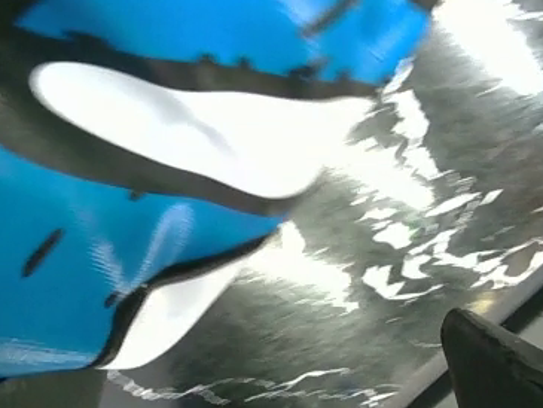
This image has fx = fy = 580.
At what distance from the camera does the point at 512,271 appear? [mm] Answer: 229 mm
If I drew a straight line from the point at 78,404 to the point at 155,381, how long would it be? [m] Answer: 0.060 m
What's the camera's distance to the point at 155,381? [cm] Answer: 18.2 cm
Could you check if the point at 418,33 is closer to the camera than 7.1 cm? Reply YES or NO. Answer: NO
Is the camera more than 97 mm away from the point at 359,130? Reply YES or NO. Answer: YES
